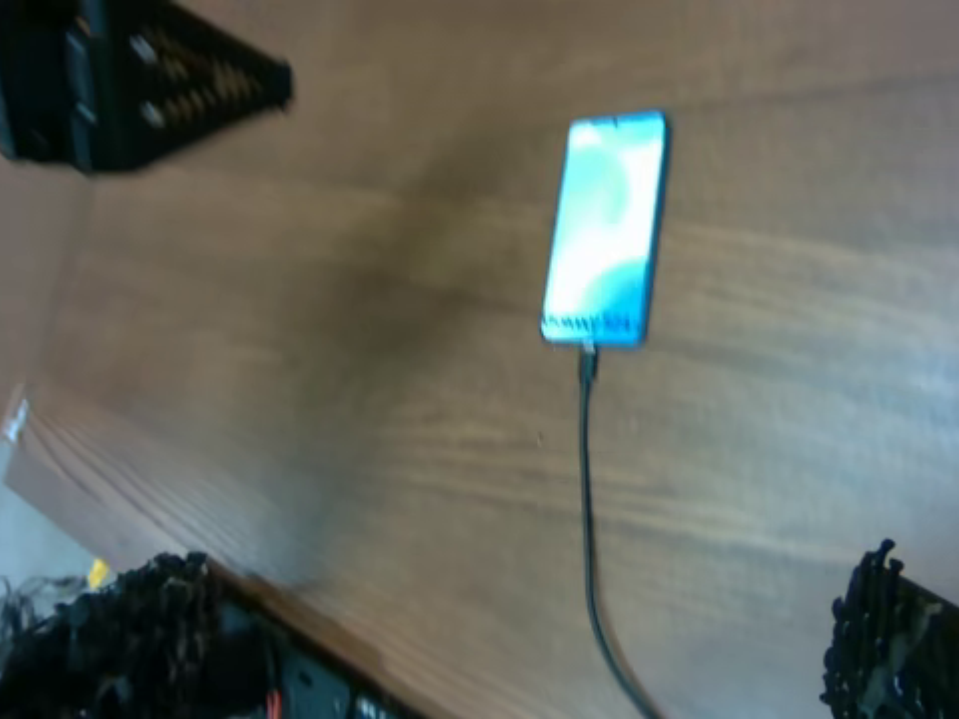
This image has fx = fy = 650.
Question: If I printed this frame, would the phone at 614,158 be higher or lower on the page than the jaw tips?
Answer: Higher.

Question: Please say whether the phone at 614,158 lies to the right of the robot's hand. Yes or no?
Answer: Yes.

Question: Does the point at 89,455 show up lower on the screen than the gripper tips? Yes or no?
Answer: No.

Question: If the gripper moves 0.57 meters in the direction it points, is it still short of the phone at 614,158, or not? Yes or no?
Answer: No.

